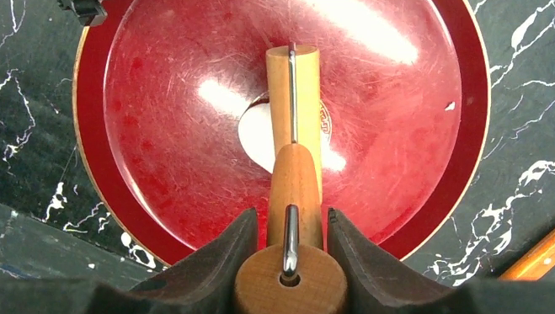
Find the depth of the point at x=488, y=16. Don't use digits. Twenty-six centimetres
Is the point at x=535, y=34 or is the point at x=24, y=266 the farther one from the camera? The point at x=24, y=266
What distance separates the point at x=313, y=209 from the camera? Don't use digits. Fifteen centimetres
What is the distance between the camera and the point at x=379, y=37? Don't use digits. Twenty-seven centimetres
